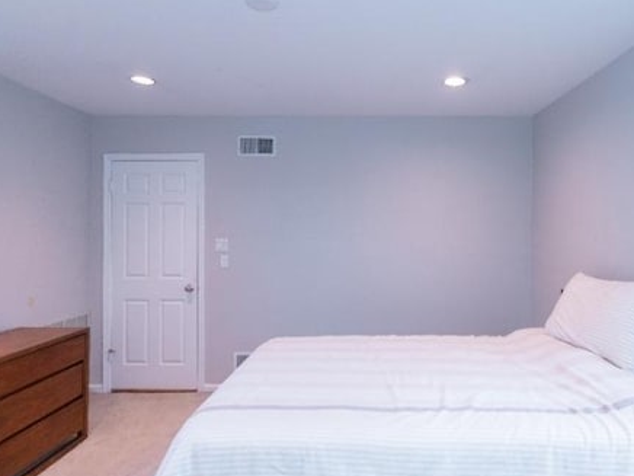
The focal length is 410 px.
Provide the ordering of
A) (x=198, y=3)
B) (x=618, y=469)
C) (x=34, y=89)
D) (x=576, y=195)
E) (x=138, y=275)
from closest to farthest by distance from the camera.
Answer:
(x=618, y=469) < (x=198, y=3) < (x=576, y=195) < (x=34, y=89) < (x=138, y=275)

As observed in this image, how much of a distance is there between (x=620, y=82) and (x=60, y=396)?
3823 millimetres

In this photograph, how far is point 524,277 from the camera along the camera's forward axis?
339 cm

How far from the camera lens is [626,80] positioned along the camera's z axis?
6.90 ft

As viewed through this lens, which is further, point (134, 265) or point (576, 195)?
point (134, 265)

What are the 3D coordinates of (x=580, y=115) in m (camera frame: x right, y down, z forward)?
(1.79, -0.83, 2.58)

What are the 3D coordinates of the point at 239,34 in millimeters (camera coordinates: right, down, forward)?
(-381, -1029, 2111)

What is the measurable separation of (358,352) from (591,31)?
205 cm

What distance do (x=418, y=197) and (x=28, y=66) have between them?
281cm

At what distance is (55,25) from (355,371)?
7.23 ft

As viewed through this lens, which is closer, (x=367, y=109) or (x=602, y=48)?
(x=602, y=48)

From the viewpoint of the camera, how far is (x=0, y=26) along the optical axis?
2179mm

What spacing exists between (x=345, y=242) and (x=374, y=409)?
2109mm

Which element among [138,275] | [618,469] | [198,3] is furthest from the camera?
[138,275]

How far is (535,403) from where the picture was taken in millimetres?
1497

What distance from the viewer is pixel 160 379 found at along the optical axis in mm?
3764

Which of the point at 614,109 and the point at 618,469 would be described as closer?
the point at 618,469

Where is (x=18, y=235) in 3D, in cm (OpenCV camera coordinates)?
(-200, -3, 306)

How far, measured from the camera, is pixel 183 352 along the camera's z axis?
3731 mm

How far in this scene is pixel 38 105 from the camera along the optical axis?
10.5 ft

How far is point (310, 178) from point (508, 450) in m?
2.68

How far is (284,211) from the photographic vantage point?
143 inches

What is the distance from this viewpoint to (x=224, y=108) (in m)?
3.43
